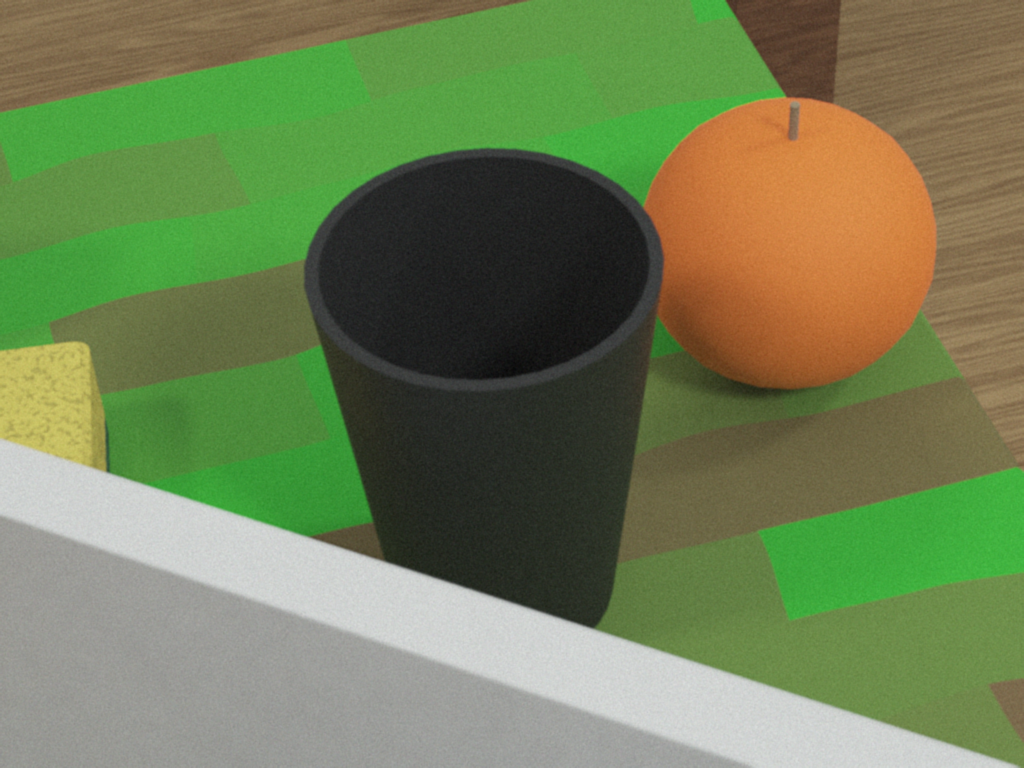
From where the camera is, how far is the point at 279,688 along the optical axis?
33.8 centimetres

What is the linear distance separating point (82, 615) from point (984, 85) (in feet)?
5.10

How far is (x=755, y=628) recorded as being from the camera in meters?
0.53

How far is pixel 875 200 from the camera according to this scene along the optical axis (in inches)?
21.43

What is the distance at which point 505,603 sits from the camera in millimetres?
322

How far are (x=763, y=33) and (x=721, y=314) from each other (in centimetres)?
110.7

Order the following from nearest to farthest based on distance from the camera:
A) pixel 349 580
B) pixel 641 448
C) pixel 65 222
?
pixel 349 580 → pixel 641 448 → pixel 65 222

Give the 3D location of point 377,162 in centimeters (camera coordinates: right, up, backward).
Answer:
(-3.9, 6.3, -65.7)

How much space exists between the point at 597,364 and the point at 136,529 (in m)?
0.14

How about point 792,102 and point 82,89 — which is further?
point 82,89

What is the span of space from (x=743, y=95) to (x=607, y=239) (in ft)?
0.63

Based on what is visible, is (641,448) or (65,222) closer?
(641,448)

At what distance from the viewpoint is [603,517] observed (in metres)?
0.50

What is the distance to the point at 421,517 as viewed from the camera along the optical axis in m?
0.49

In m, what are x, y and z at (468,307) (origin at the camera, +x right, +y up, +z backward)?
(-0.010, 0.017, -0.522)

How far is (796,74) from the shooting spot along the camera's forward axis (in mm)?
1659

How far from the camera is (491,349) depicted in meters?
0.53
